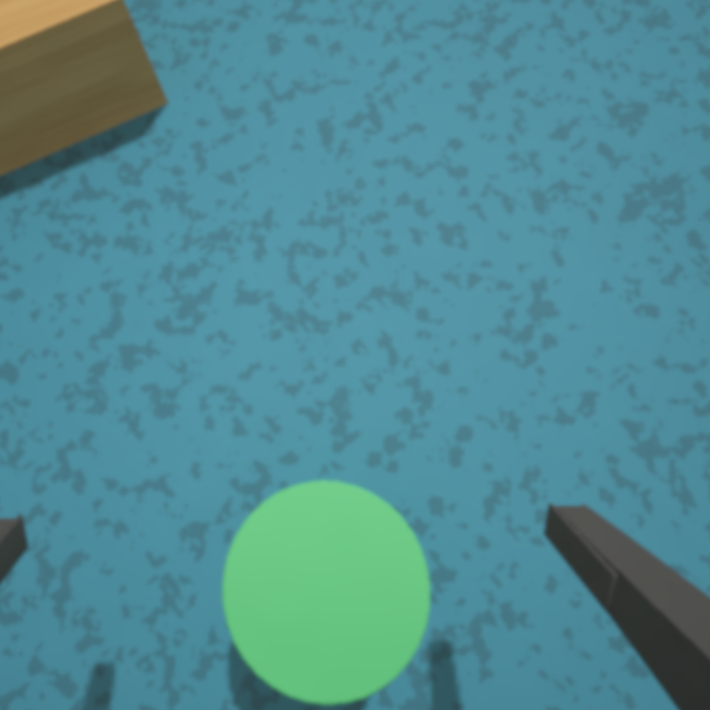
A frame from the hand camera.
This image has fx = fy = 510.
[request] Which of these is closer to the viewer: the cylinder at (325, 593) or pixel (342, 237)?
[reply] The cylinder at (325, 593).
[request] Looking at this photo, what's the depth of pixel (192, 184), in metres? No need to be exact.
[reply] ~0.24 metres.
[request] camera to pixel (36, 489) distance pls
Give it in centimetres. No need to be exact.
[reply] ~19 centimetres.
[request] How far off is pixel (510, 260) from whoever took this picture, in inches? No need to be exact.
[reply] ~9 inches.
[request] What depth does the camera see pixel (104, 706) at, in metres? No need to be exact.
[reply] ~0.17 metres.
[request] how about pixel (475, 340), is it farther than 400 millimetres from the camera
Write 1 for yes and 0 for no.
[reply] 0
